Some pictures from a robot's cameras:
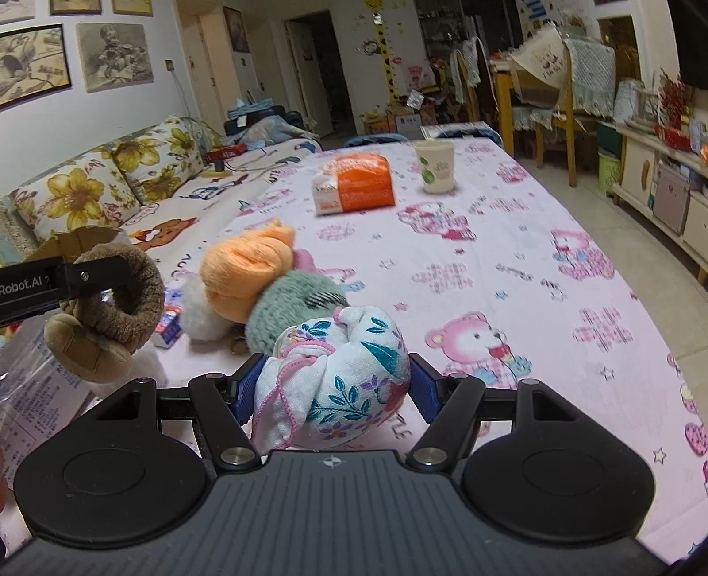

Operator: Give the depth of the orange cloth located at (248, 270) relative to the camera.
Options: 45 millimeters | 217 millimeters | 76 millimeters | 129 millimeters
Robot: 217 millimeters
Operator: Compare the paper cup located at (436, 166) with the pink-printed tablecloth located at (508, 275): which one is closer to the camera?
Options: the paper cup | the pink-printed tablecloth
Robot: the pink-printed tablecloth
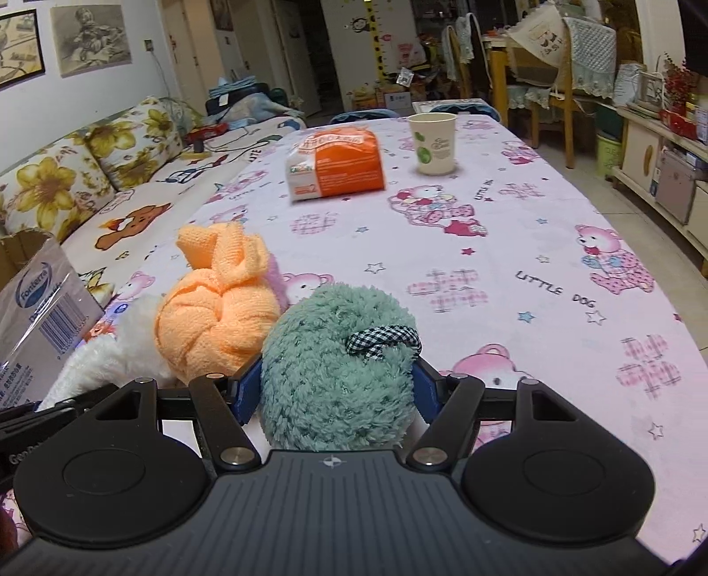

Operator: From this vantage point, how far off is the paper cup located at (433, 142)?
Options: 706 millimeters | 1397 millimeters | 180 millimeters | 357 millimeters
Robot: 357 millimeters
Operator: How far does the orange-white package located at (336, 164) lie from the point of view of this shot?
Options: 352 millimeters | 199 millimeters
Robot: 352 millimeters
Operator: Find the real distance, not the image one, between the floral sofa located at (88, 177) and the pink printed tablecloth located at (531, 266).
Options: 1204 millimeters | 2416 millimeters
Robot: 1204 millimeters
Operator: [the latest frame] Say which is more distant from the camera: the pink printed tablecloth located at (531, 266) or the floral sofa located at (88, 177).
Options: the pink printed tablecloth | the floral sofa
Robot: the floral sofa
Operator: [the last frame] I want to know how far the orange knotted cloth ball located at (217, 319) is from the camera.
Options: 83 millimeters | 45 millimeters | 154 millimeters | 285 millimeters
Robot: 154 millimeters
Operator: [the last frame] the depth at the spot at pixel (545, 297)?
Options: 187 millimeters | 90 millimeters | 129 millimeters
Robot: 187 millimeters
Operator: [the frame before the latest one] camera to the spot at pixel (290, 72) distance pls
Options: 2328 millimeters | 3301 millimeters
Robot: 3301 millimeters
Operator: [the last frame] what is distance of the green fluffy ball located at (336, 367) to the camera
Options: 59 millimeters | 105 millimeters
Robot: 105 millimeters
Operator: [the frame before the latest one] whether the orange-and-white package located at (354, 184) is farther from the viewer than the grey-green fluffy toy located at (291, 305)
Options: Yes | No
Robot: Yes
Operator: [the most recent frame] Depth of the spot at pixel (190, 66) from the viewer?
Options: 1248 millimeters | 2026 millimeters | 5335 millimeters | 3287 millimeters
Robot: 2026 millimeters
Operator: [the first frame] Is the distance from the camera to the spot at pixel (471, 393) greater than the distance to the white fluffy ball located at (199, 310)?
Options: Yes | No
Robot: No
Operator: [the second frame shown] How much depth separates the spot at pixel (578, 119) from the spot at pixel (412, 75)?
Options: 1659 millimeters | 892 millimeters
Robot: 1659 millimeters
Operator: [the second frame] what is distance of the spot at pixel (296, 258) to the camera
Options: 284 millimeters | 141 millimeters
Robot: 284 millimeters
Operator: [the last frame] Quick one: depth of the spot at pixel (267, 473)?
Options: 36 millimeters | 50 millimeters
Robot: 50 millimeters
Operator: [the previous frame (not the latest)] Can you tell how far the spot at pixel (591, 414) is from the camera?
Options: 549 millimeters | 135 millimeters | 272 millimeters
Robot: 135 millimeters
